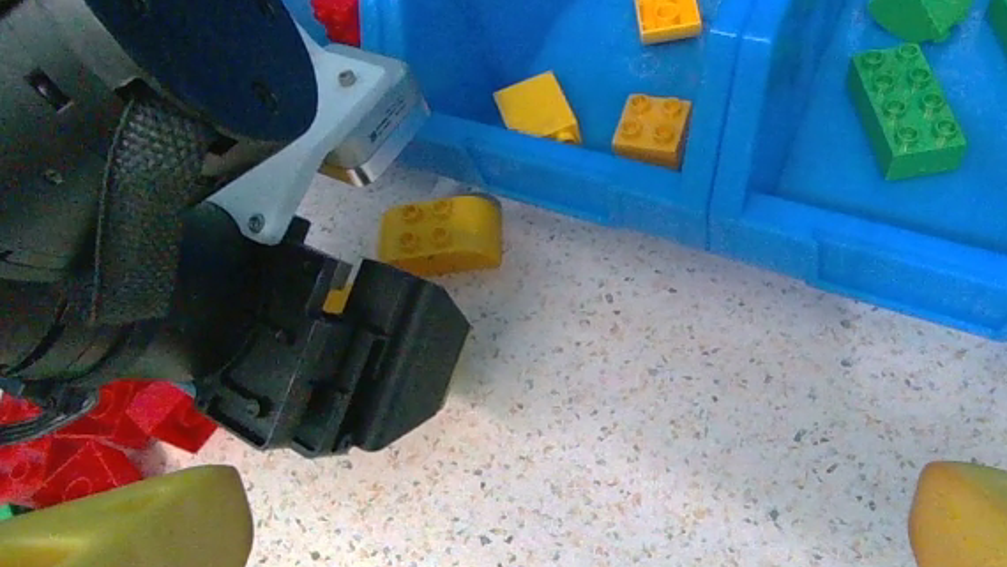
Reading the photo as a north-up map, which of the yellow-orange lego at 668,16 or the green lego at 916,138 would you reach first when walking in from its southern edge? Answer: the green lego
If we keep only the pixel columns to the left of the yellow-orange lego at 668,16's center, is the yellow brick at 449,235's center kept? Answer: yes
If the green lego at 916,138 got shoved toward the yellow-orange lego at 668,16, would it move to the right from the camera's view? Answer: no
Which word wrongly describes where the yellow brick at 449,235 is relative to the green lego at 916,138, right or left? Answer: right
